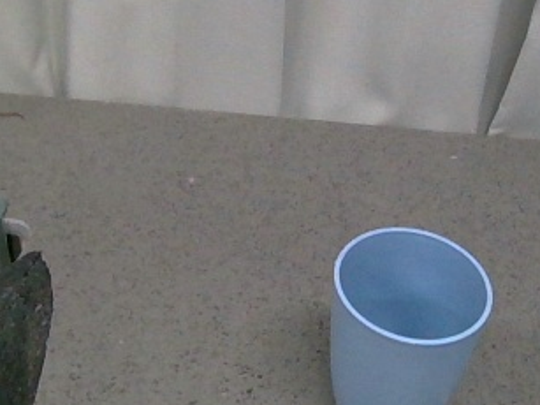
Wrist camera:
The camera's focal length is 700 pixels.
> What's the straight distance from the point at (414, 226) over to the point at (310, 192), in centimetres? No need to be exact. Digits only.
9
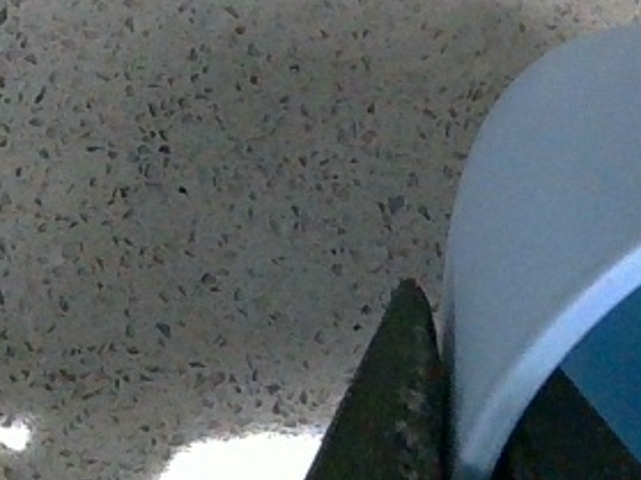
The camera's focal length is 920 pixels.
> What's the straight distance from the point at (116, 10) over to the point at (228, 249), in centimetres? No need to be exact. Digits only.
5
